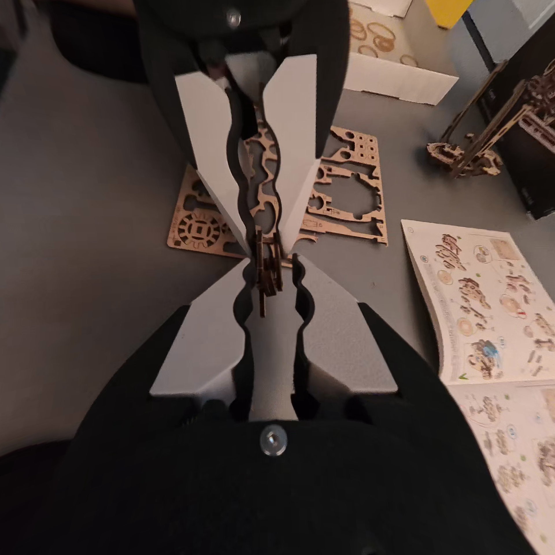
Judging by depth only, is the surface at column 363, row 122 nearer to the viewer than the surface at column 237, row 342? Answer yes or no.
No.

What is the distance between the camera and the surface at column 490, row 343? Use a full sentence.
The surface at column 490, row 343 appears at a camera distance of 7.5 inches.

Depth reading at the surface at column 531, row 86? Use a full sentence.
Looking through the camera, the surface at column 531, row 86 is about 10.6 inches away.

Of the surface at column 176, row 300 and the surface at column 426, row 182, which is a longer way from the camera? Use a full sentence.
Of the surface at column 176, row 300 and the surface at column 426, row 182, the one sitting further away is the surface at column 426, row 182.

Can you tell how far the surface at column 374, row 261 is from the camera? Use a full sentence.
Measured from the camera, the surface at column 374, row 261 is 8.2 inches away.

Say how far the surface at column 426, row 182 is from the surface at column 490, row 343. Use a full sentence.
Between the surface at column 426, row 182 and the surface at column 490, row 343, the distance is 6.8 inches.

